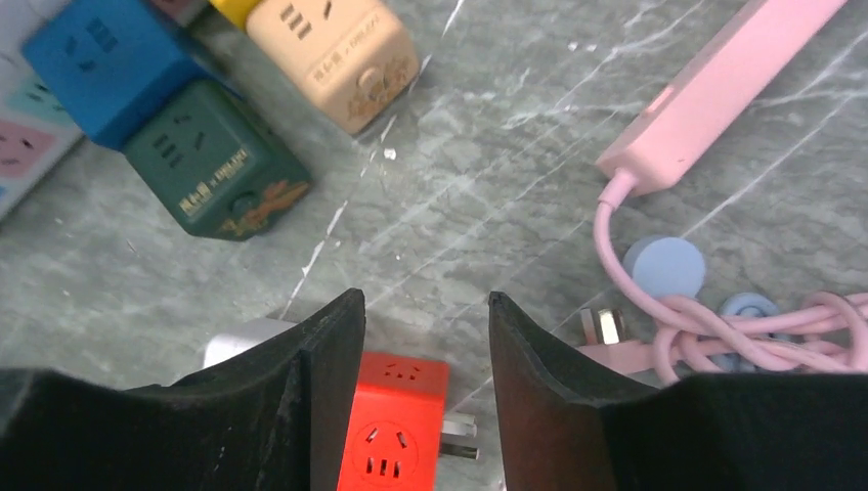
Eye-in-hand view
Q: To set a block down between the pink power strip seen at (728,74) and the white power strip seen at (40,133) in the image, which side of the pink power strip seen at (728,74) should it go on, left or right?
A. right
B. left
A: B
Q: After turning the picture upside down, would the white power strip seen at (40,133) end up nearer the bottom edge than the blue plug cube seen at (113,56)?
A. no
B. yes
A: A
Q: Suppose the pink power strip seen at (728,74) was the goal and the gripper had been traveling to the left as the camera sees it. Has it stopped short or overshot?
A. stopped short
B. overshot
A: B
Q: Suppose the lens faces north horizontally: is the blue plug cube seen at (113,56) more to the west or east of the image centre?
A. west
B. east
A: A
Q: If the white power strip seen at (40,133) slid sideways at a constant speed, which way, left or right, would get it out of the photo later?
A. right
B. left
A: A
